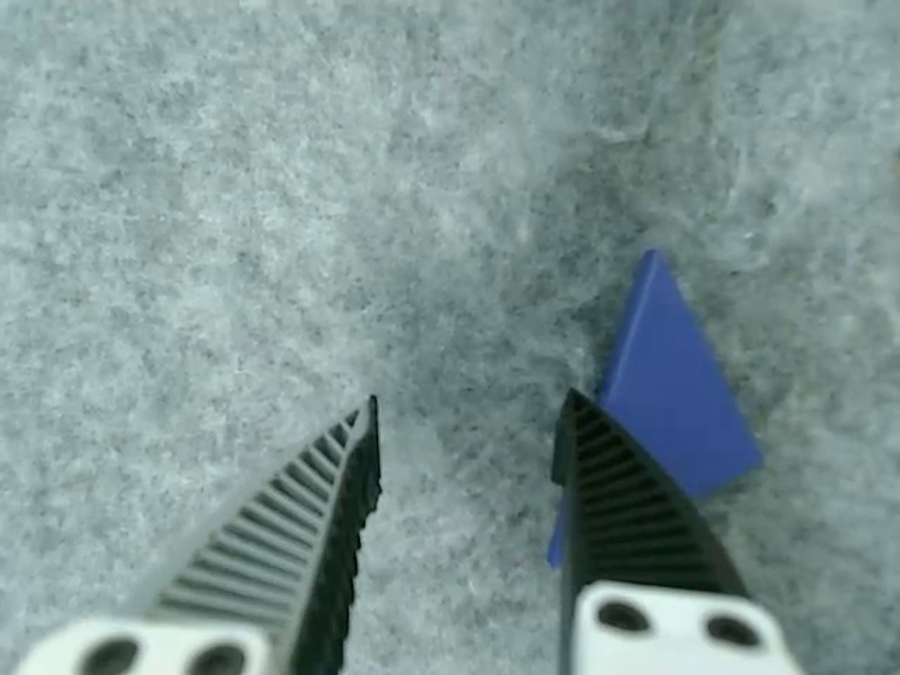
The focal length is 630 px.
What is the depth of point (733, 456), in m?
0.127
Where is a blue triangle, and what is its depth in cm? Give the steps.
Pixel: (667, 393)
Opposite edges: (624, 317), (715, 489)
Apparent size = √((715 - 624)² + (489 - 317)²) = 195 px
Actual size ≈ 3.9 cm
Distance from the camera = focal length · actual size / apparent size = 630 · 3.9 / 195 = 12.6 cm
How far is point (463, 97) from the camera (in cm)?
13.5
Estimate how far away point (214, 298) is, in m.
0.139
